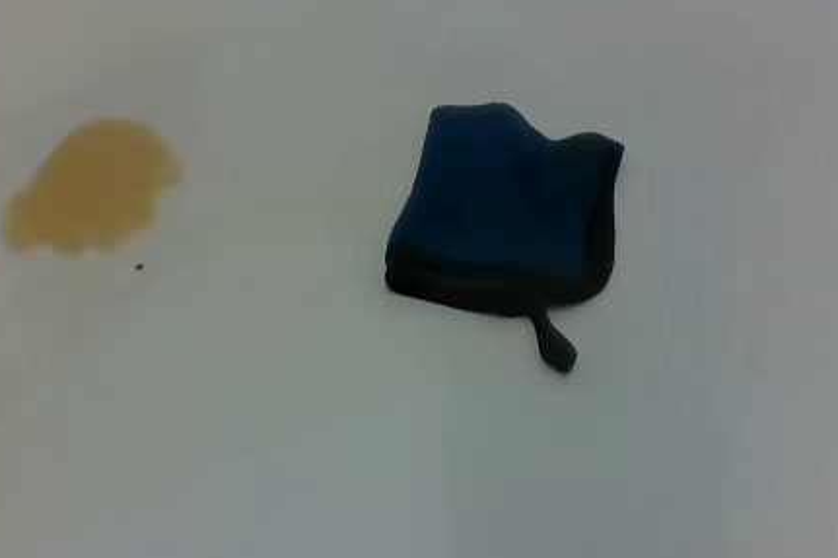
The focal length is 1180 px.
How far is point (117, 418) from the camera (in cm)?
54.3
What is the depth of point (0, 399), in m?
0.550
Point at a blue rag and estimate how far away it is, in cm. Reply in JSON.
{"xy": [506, 228], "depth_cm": 58.2}
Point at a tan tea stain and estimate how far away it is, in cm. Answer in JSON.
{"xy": [92, 195], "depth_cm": 61.4}
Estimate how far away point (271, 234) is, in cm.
59.9
